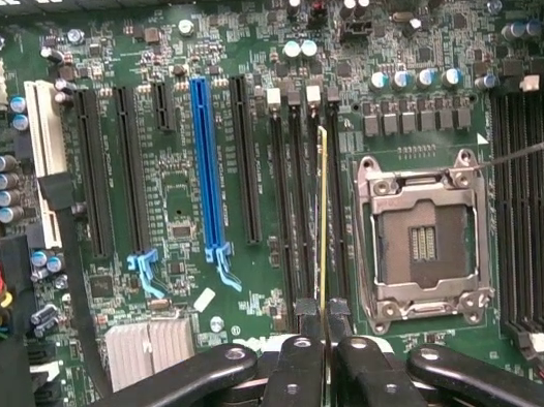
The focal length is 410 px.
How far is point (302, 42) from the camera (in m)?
0.224
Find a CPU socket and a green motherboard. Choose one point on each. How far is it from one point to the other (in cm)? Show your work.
CPU socket: pixel (422, 226), depth ≈ 23.3 cm
Green motherboard: pixel (134, 56), depth ≈ 22.0 cm
Difference across the image ≈ 18.5 cm
Depth difference = 23.3 − 22.0 = 1.3 cm
Straight-line distance = √(difference across the image² + depth difference²) = √(18.5² + 1.3²) = 18.5 cm
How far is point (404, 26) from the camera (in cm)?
22.6
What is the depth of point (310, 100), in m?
0.207
